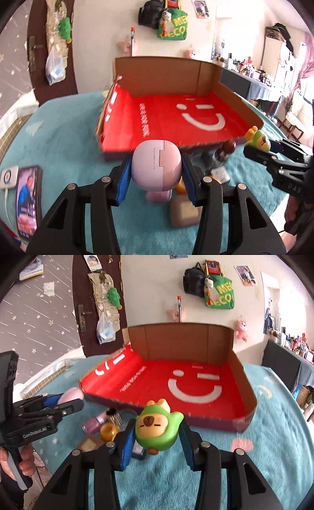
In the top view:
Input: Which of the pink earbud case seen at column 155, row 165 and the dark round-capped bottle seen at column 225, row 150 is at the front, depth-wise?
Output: The pink earbud case
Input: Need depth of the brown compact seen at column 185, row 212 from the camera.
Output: About 12 cm
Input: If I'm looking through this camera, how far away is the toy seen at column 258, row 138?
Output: About 12 cm
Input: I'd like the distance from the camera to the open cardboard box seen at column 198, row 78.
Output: About 39 cm
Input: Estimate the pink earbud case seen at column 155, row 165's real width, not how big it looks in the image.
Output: About 5 cm
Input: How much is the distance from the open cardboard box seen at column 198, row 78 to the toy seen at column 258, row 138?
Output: About 33 cm
